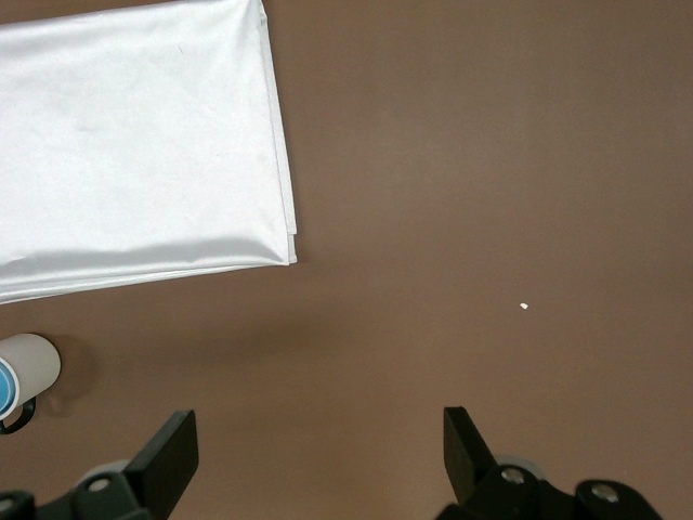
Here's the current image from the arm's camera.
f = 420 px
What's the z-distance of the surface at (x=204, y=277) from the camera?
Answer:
0.575 meters.
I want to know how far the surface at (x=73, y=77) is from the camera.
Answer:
0.540 meters.
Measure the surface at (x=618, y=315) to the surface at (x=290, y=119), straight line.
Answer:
0.520 meters.
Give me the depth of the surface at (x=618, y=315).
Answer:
0.574 meters.
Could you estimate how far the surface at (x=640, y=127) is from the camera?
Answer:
0.541 meters.
